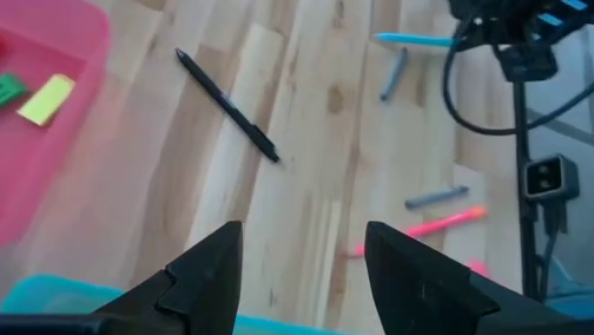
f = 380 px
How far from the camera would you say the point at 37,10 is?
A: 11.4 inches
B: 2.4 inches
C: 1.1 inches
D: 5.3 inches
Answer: A: 11.4 inches
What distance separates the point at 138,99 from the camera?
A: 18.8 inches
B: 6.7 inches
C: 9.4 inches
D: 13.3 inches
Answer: D: 13.3 inches
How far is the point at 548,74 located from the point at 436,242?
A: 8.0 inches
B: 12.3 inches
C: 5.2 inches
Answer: A: 8.0 inches
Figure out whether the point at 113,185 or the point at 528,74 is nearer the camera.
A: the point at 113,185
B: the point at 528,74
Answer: A: the point at 113,185
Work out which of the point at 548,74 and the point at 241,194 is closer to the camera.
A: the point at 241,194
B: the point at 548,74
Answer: A: the point at 241,194
